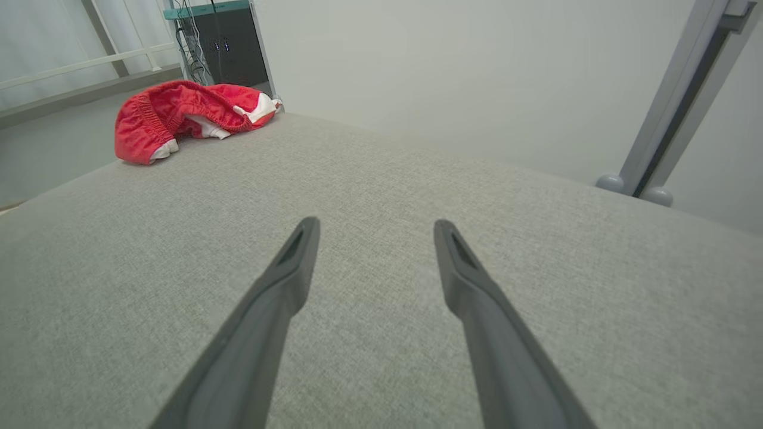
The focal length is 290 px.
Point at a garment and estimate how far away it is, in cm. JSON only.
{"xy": [184, 115], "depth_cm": 38.2}
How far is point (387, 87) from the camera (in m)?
0.69
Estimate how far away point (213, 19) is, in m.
1.65
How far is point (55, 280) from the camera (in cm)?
20.6
